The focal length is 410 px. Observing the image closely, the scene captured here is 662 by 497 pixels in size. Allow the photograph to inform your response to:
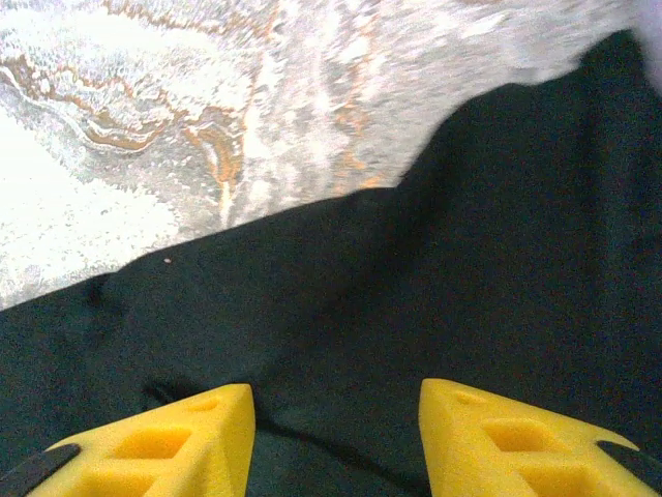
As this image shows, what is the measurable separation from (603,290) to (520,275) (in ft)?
0.08

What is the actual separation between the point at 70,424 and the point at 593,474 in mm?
173

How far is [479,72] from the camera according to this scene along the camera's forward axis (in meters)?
0.13

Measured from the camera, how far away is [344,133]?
14.1 centimetres

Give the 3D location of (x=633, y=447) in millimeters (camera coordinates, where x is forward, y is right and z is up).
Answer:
(61, 46, -30)

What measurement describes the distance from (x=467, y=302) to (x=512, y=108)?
0.06m

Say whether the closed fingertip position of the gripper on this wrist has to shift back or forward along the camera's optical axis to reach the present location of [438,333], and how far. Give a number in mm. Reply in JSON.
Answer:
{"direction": "forward", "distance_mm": 33}

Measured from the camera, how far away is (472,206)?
12.6 cm

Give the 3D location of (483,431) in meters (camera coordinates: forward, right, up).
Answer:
(0.067, 0.025, -0.031)

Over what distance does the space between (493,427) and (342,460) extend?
7.6 cm

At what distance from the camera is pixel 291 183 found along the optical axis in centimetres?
14.6

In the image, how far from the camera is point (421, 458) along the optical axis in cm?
12.7

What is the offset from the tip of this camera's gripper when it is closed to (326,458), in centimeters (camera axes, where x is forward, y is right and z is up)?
(3.9, -0.3, -3.4)

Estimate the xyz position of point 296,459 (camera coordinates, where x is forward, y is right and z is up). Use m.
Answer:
(0.134, -0.012, -0.070)

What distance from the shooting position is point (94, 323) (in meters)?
0.15

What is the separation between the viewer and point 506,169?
0.12 meters

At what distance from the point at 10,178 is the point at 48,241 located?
34 mm

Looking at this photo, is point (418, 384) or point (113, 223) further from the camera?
point (113, 223)

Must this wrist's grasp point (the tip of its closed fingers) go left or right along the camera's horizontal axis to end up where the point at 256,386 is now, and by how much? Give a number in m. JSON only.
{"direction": "left", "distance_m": 0.027}

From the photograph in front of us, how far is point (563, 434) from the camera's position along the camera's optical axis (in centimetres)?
6.5

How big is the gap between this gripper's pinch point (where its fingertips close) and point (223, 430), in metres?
0.03

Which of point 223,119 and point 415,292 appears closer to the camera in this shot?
point 415,292

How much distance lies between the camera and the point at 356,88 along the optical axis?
0.14 metres

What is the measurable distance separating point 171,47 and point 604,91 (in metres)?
0.15

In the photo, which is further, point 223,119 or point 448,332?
point 223,119
